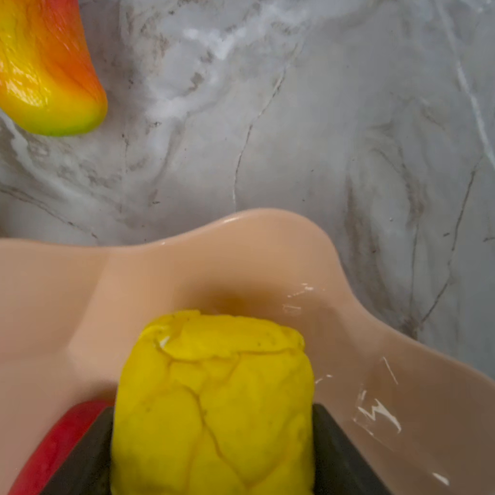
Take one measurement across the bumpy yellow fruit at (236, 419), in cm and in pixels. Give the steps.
Physical size ≈ 4.9 cm
Edge pixels: (114, 419), (311, 419)
Apparent size = 311 − 114 = 197 px
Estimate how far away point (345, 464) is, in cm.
7.1
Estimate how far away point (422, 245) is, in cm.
18.3
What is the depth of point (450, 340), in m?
0.18
